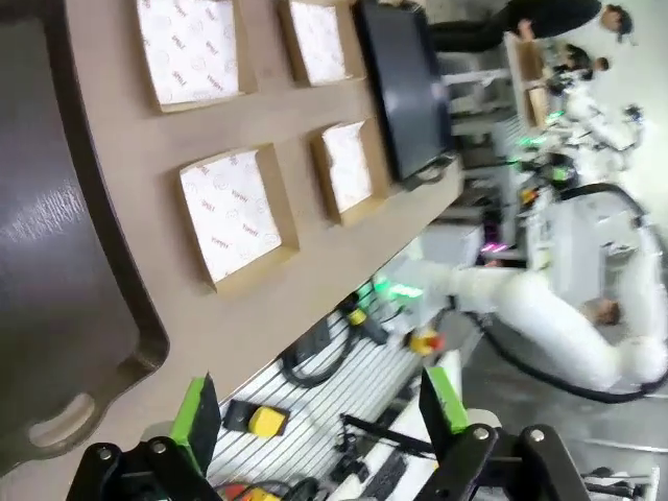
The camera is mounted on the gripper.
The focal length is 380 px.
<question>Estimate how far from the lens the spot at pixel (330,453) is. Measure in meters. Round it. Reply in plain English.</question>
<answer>Roughly 0.84 metres from the viewpoint.</answer>
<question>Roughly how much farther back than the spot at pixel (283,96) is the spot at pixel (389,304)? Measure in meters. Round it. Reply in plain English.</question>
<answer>By about 0.48 metres.</answer>
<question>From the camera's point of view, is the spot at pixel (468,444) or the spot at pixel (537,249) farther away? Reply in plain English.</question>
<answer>Probably the spot at pixel (537,249).</answer>
